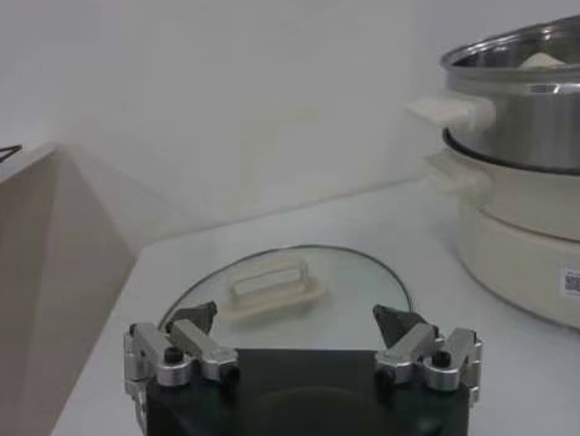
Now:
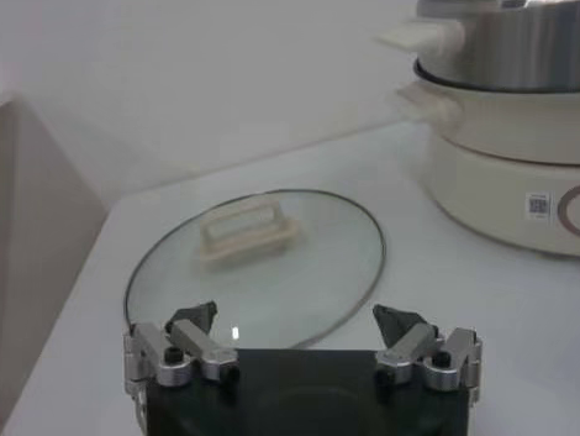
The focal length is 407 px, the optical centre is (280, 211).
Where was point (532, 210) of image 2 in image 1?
[569, 287]
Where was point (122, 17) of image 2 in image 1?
[163, 77]
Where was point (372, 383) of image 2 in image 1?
on the gripper
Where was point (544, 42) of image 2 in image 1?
[577, 126]
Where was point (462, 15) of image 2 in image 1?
[492, 95]
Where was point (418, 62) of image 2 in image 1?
[448, 131]
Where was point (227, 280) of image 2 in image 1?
[252, 340]
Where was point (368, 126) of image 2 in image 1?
[395, 182]
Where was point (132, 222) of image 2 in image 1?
[160, 271]
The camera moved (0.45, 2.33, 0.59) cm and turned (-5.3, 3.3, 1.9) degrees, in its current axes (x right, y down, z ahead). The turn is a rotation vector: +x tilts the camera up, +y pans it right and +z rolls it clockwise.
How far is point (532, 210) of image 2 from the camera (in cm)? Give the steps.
Match in image 1: (569, 287)
Lens distortion: small
With the camera's turn undone = (569, 287) rotated by (5.3, -3.3, -1.9) degrees = (534, 238)
Parallax in y = 238 - 210 = 28 px
Pixels from centre = 238 - 211 = 27 px
Depth = (focal length × move down - pixels from centre × move ahead) / parallax = (407 × 2.33 - 27 × 0.59) / 28 = (948.31 - 15.93) / 28 = 932.38 / 28 = 33.3 cm
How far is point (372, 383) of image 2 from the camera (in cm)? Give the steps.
Match in image 1: it moves with the camera, so can't triangulate
Depth ≈ 14.7 cm
